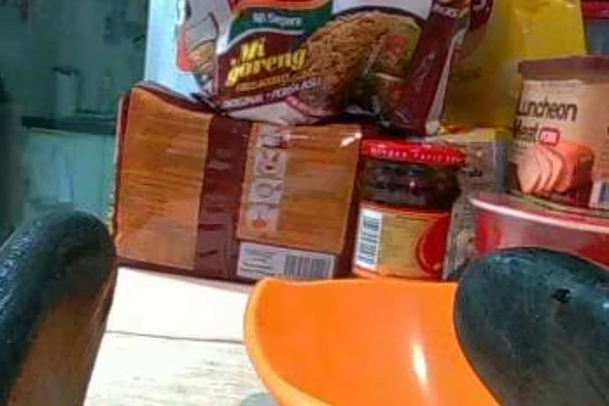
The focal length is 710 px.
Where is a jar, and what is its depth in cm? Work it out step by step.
Location: (410, 177)
Opposite edges: (358, 205), (451, 212)
Apparent span = sqrt((451 - 358)**2 + (212 - 205)**2) = 93 px
True span ~ 5.5 cm
Depth = focal length * true span / apparent span = 710 * 5.5 / 93 = 42.0 cm
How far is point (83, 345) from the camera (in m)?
0.089
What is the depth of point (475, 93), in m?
0.503
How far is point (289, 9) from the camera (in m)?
0.462
